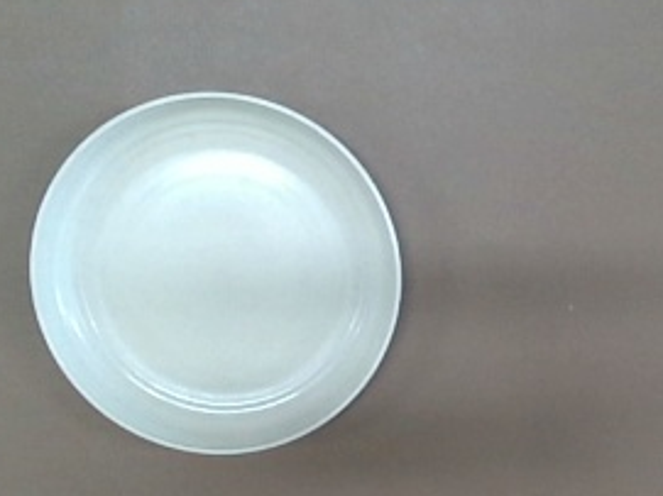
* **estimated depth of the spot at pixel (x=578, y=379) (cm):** 53.9
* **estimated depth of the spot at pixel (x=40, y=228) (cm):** 51.5
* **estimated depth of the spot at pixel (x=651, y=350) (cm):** 53.5
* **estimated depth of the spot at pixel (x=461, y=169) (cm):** 52.7
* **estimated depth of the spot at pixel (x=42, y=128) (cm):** 53.4
